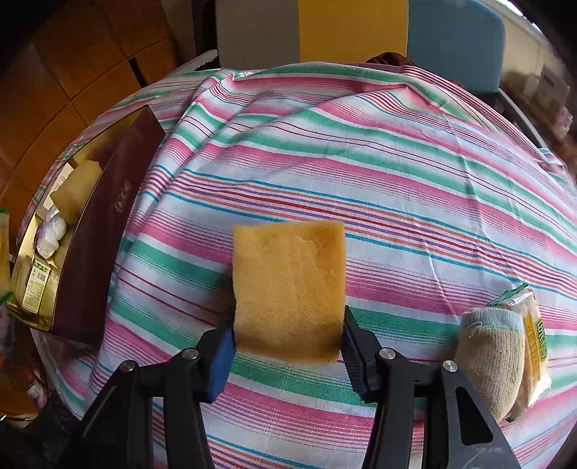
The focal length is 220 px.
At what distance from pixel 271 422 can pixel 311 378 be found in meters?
0.035

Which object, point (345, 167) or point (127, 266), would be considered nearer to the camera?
point (127, 266)

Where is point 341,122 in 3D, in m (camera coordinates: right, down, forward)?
(0.056, -0.135, 0.197)

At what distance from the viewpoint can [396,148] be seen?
17.9cm

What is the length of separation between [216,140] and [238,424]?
9.37 inches

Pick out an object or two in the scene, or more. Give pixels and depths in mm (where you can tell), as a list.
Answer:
- box (97,231): 133 mm
- yellow sponge (289,289): 101 mm
- rolled sock (492,357)
- striped tablecloth (397,180): 162 mm

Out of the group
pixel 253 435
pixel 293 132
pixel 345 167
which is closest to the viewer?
pixel 253 435

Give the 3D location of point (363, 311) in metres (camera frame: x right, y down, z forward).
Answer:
(0.045, 0.035, 0.122)

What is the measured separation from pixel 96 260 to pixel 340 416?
0.681 feet

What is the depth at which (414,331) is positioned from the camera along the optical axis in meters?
0.112

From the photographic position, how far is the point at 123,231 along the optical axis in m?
0.167

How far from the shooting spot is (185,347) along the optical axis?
4.68 inches

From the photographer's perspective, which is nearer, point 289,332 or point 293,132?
point 289,332

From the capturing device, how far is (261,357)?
0.116 meters

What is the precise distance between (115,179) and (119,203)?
2.4 cm

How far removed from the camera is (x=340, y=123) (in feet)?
0.646

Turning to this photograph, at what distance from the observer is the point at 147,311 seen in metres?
0.127

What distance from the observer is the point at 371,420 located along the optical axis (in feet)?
0.301
